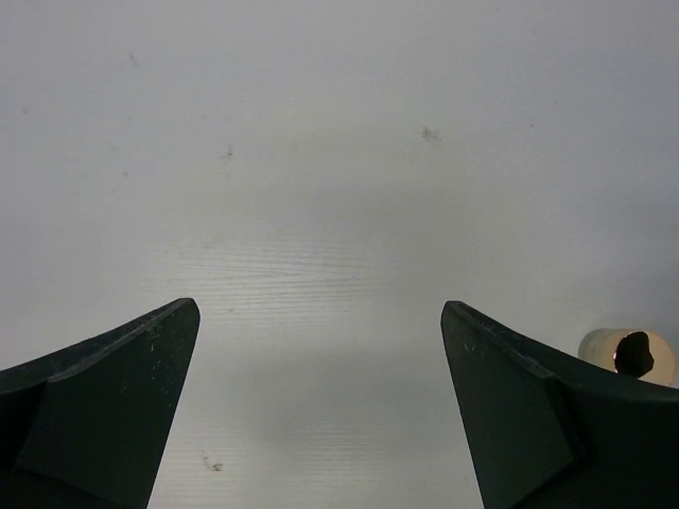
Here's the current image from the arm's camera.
The camera's distance to the tan jar at (610, 345) comes out to 0.354 metres.
The depth of pixel (654, 174) is 0.411 metres.
For pixel (401, 46) versus pixel (552, 353), closer to the camera is pixel (552, 353).
Checking pixel (660, 341) against pixel (74, 395), the one with less depth is pixel (74, 395).
The z-distance from the camera to pixel (516, 396) is 0.091 metres.
Pixel (401, 46) and the tan jar at (610, 345) sit about 0.339 metres from each other.
In the real scene, pixel (654, 174) and pixel (516, 396) are separated by 0.441 metres, point to point.
From the lens, pixel (336, 255) is about 0.372 metres away.
